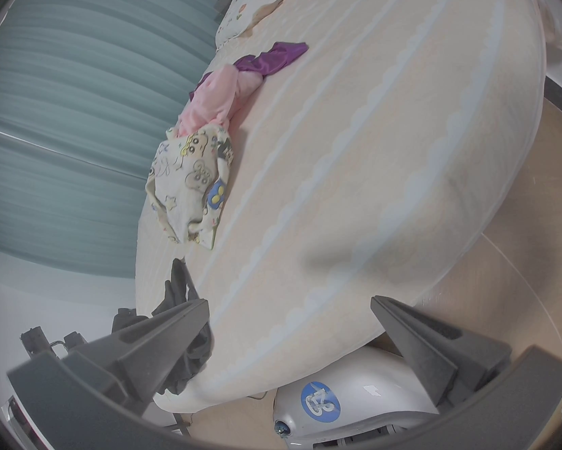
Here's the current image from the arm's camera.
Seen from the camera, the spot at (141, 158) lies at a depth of 1287 mm.
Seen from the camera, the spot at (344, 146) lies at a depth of 140 mm.
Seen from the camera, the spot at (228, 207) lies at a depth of 252 mm.
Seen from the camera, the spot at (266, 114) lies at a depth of 234 mm.
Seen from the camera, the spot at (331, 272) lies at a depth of 132 mm.
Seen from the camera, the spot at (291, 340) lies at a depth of 146 mm.
